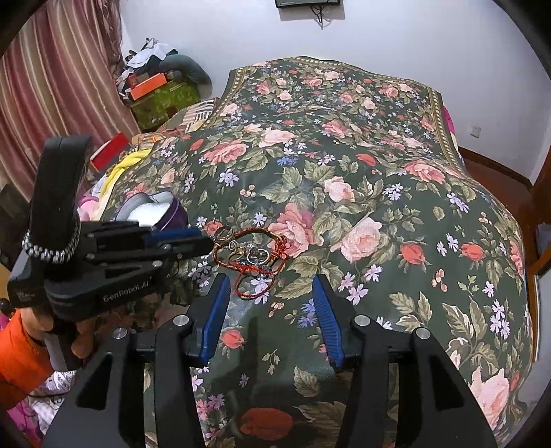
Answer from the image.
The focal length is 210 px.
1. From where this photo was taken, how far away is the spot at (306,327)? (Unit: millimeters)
118
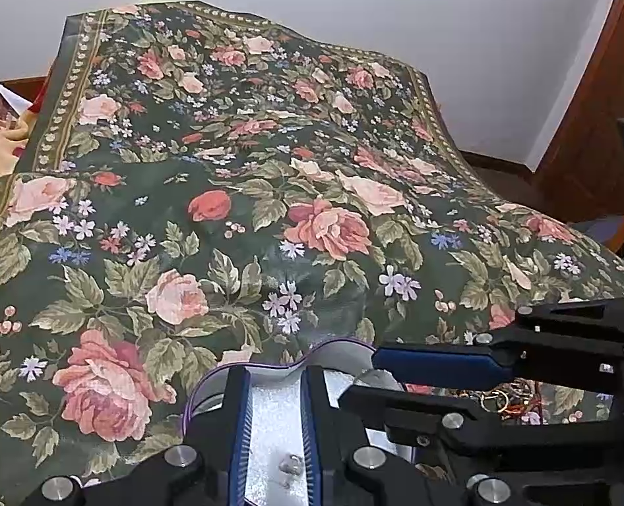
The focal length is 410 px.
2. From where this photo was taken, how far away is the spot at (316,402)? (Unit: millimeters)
100
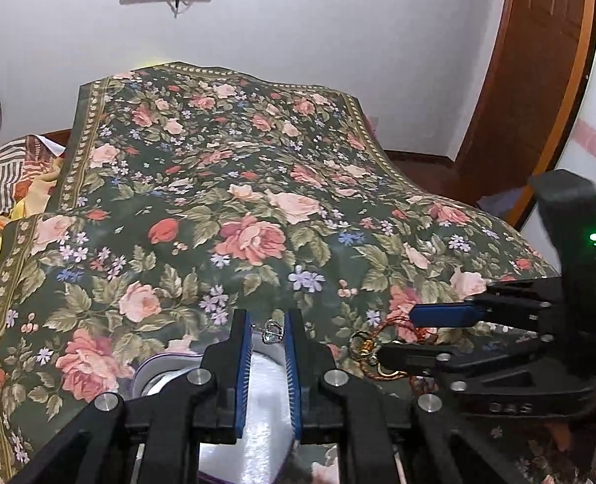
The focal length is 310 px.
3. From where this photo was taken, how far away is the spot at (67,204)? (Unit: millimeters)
357
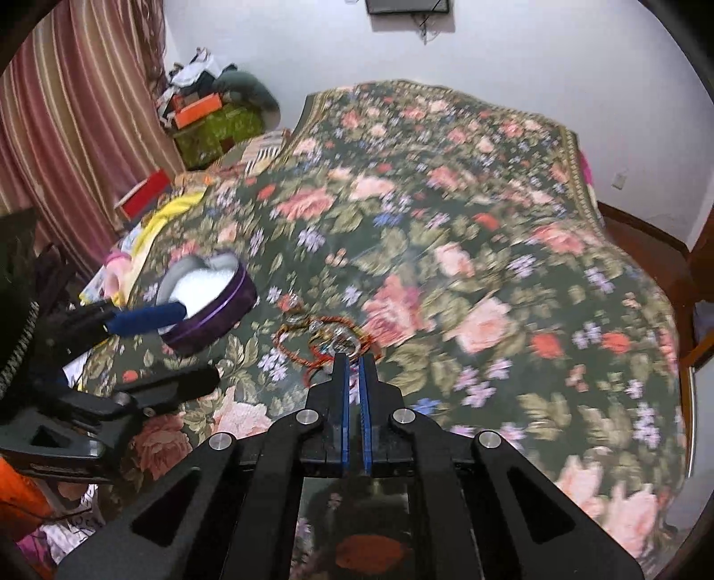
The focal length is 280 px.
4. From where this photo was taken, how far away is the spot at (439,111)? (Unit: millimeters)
574
